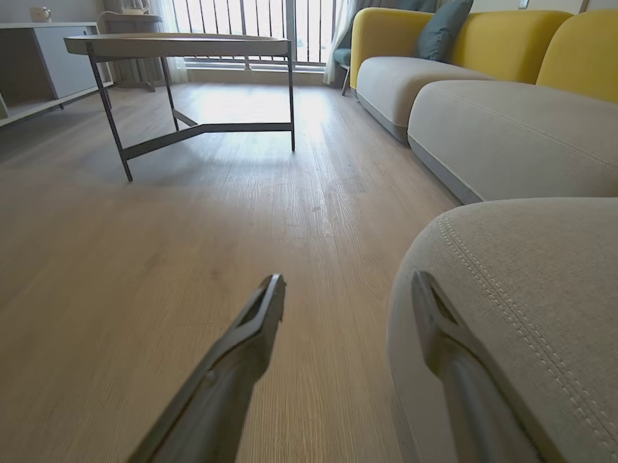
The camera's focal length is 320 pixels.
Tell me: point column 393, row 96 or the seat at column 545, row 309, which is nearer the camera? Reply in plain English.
It's the seat at column 545, row 309.
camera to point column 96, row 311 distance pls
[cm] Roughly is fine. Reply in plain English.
Roughly 71 centimeters.
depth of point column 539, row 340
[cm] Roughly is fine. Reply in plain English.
Close to 19 centimeters.
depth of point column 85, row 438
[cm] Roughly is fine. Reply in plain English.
Approximately 49 centimeters.
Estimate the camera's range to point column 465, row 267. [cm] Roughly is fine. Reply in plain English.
Maybe 27 centimeters.
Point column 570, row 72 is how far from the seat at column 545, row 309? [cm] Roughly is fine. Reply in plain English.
Close to 151 centimeters.
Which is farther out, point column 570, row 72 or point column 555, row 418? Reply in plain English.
That's point column 570, row 72.
